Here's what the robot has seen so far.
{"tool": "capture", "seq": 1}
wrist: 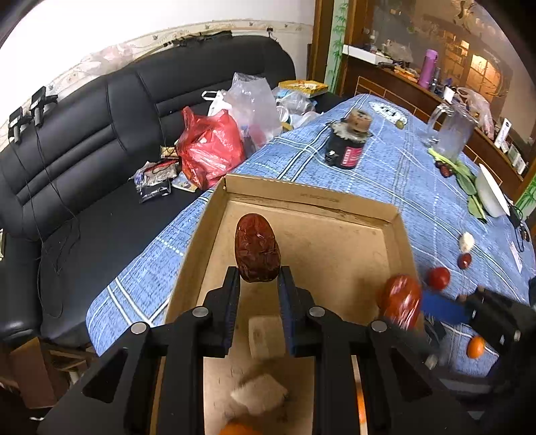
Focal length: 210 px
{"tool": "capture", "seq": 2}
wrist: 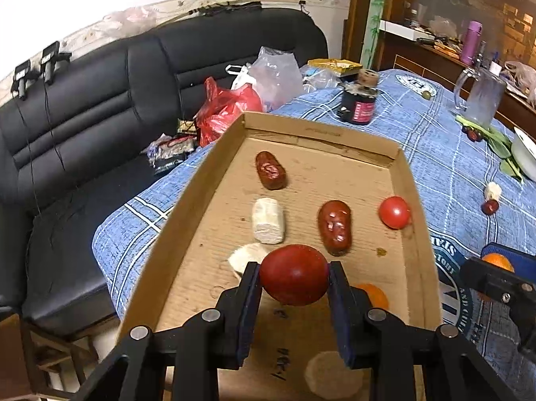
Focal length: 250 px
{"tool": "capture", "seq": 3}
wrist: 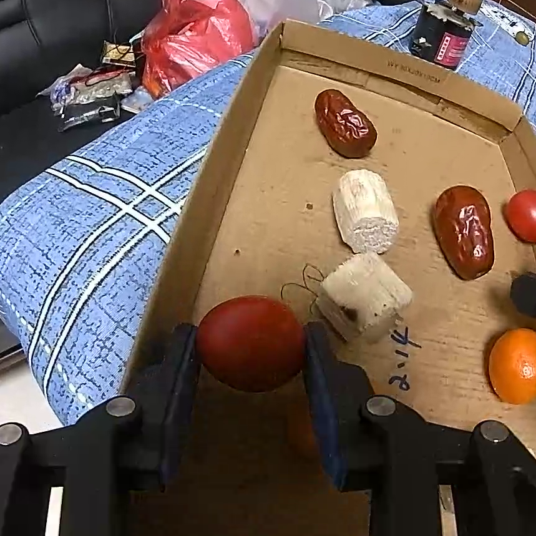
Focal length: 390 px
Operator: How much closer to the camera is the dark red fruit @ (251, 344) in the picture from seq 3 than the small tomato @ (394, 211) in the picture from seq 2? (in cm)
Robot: 11.8 centimeters
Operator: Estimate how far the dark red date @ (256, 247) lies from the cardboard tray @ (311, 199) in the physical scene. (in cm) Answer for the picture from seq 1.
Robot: 12.0 centimeters
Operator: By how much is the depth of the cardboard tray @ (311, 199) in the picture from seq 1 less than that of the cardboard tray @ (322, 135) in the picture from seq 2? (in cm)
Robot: 8.0 centimeters
